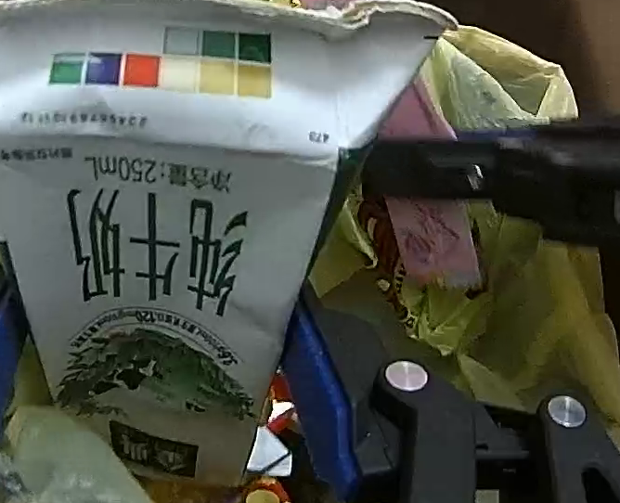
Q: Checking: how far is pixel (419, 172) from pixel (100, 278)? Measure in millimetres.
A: 105
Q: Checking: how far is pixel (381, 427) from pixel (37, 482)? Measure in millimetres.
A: 63
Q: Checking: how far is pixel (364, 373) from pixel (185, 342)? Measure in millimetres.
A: 36
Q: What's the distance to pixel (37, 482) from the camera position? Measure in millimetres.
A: 93
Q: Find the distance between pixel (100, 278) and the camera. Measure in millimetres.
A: 93
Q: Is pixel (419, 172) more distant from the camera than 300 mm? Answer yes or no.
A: no
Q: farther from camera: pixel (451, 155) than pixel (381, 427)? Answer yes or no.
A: yes
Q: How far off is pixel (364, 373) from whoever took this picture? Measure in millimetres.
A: 94
